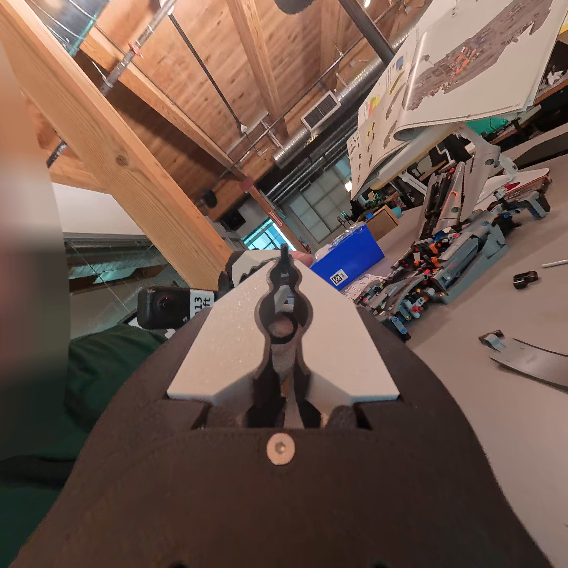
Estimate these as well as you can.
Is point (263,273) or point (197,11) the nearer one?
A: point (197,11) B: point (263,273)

B: point (263,273)

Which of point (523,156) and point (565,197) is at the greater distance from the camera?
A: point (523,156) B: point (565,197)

A: point (523,156)

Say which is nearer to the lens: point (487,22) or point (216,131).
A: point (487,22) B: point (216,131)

A: point (487,22)

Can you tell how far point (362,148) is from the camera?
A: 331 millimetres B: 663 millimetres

B: 663 millimetres

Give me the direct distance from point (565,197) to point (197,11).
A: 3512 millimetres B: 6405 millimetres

A: 3512 millimetres

